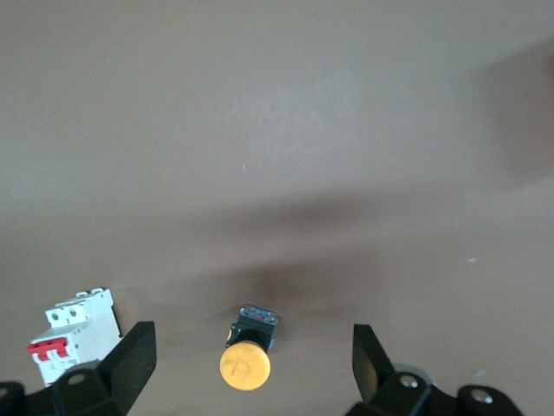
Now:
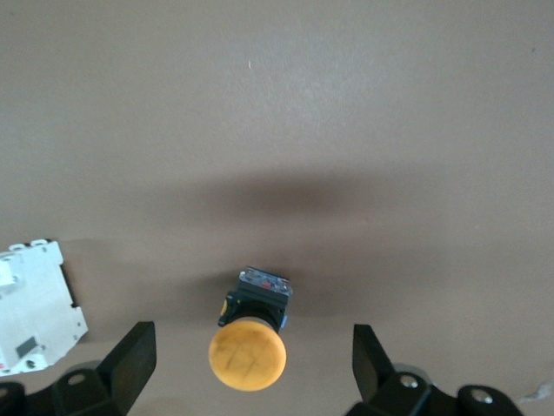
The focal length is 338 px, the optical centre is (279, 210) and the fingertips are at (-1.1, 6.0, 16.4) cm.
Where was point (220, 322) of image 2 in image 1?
[227, 345]
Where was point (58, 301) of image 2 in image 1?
[111, 333]
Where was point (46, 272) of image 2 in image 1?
[103, 312]
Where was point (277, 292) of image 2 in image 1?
[266, 323]
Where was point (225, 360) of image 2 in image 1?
[230, 369]
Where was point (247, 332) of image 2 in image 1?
[244, 350]
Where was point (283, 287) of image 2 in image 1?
[271, 319]
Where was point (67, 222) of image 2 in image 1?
[114, 274]
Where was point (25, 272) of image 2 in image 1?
[92, 313]
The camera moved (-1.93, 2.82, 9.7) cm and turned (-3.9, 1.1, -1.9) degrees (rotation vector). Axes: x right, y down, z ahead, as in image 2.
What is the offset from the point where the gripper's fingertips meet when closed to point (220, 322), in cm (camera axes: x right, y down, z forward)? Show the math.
In image 1: (227, 345)
Lens distortion: small
Corrected for the turn = (227, 345) rotated by (3.9, -1.1, 1.9) degrees = (218, 318)
Parallax in y = 318 - 322 = -4 px, too small to triangulate
Depth by eye ~ 20.4 cm
Right of the camera = (x - centre x) * depth / focal length = (220 - 279) * 20.4 / 338 = -3.6 cm
Down from the camera = (y - centre y) * depth / focal length = (322 - 210) * 20.4 / 338 = 6.8 cm
Offset = (right, down, depth) - fingertips = (-3.6, 6.8, 20.4) - (-1.1, 6.0, 16.4) = (-2.5, 0.8, 4.0) cm
Between the fingers? no
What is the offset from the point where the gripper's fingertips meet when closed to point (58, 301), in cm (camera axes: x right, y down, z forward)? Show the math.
In image 1: (111, 333)
Lens distortion: small
Corrected for the turn = (111, 333) rotated by (3.9, -1.1, 1.9) degrees = (103, 303)
Parallax in x = 103 - 58 = 45 px
Pixels from centre = 103 - 279 = -176 px
Depth = (focal length * move right - pixels from centre * move ahead) / parallax = (338 * (-1.93) - (-176) * 9.7) / 45 = (-652.34 - (-1707.2)) / 45 = 1054.86 / 45 = 23.4 cm
Right of the camera ~ -15.5 cm
Down from the camera ~ 6.4 cm
Offset = (right, down, depth) - fingertips = (-15.5, 6.4, 23.4) - (-1.1, 6.0, 16.4) = (-14.4, 0.4, 7.0) cm
Between the fingers? no
